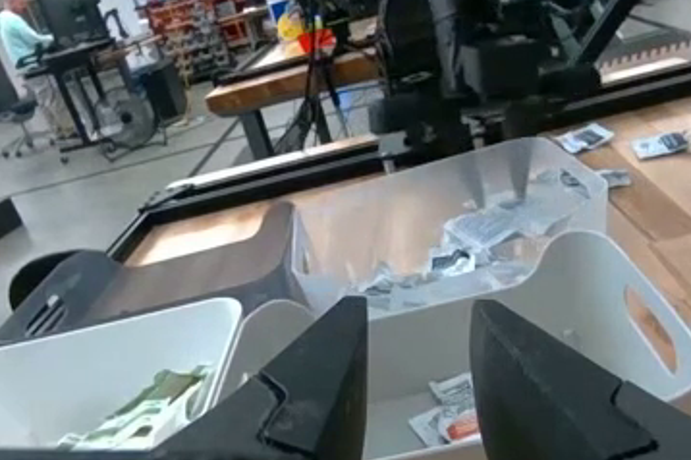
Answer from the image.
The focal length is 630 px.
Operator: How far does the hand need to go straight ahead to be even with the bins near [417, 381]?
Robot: It's 22.0cm.
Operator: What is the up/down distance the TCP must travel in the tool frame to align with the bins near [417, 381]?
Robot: 15.5cm down in the tool frame.
